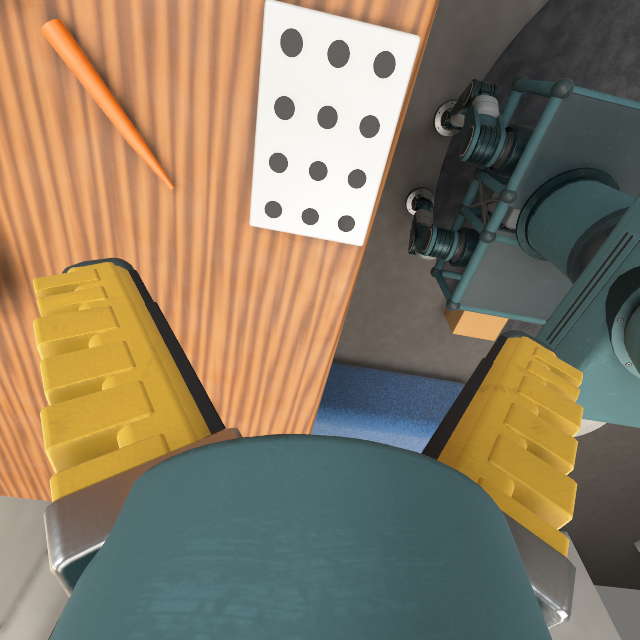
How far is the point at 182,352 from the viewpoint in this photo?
79 millimetres

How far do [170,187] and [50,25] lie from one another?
0.17 metres

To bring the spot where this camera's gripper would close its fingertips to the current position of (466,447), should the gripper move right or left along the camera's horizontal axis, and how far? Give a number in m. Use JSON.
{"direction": "right", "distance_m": 0.030}

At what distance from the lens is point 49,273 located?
507 mm

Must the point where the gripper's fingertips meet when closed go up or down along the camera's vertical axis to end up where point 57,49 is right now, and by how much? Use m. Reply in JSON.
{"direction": "up", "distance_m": 0.265}

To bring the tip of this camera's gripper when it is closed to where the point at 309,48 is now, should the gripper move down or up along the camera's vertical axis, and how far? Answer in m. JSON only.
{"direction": "up", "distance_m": 0.267}

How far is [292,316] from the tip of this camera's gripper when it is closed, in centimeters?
42.6

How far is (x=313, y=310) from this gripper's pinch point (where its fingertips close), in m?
0.42

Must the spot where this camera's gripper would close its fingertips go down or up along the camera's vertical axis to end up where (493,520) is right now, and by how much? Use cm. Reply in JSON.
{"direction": "down", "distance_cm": 2.2}

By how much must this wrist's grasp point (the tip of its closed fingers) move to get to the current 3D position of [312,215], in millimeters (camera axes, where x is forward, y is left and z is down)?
(318, 9, -134)

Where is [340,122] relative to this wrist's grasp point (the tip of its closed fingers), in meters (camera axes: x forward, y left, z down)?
(0.259, -0.022, -0.216)

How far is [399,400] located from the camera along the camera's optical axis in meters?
1.52

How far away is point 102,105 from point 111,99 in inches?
0.44

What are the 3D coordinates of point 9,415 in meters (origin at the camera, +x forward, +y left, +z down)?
(0.702, 0.619, 0.190)

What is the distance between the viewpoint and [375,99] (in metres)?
0.36

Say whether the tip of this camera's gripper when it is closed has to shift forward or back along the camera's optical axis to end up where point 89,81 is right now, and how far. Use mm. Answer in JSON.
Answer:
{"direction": "forward", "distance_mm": 235}

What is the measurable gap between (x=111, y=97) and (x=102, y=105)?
0.01 meters

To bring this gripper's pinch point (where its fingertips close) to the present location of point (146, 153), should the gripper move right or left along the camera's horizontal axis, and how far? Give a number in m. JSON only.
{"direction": "left", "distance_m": 0.195}

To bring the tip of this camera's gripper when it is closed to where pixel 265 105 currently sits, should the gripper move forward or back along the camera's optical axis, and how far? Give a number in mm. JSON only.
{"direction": "forward", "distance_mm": 251}

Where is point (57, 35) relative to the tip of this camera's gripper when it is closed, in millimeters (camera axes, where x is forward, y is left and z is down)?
(214, 247, -273)
